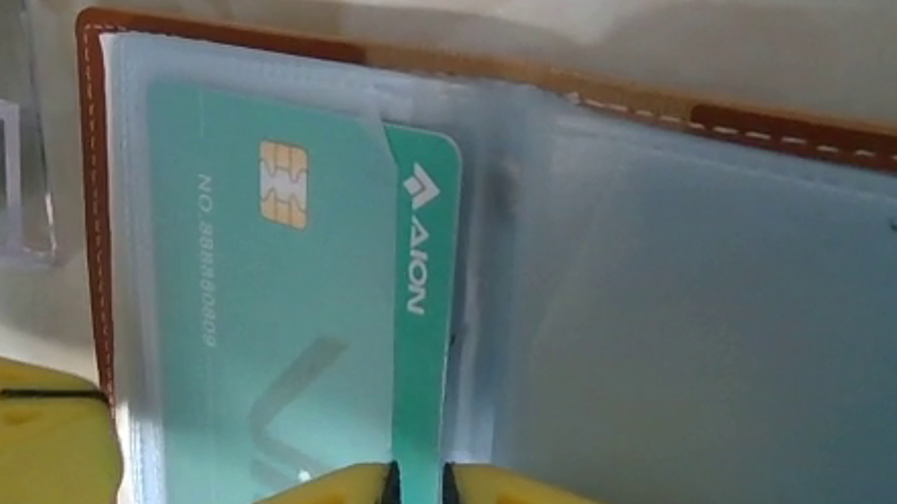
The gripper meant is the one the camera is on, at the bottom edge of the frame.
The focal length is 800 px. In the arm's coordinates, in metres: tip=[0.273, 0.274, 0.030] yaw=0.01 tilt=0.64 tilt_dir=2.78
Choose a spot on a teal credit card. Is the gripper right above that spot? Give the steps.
Teal credit card: pixel (299, 273)
Where the gripper would land: (458, 471)
Gap right in the picture ≈ -0.025 m
Gap up in the picture ≈ 0.022 m
Picture right, in the arm's axes = (cos(yaw), sin(yaw)) = (cos(0.01), sin(0.01)) = (1.000, 0.010)
Picture up, in the arm's axes = (-sin(yaw), cos(yaw)) = (-0.010, 1.000)
Move = gap right * picture right + gap up * picture up = -0.025 * (1.000, 0.010) + 0.022 * (-0.010, 1.000) = (-0.025, 0.022) m
Goal = tip + move = (0.273, 0.274) + (-0.025, 0.022) = (0.248, 0.296) m
Length of the move = sqrt((-0.025)^2 + 0.022^2) = 0.033 m
Lined up (within 0.02 m)? 0.033 >= 0.02, so no
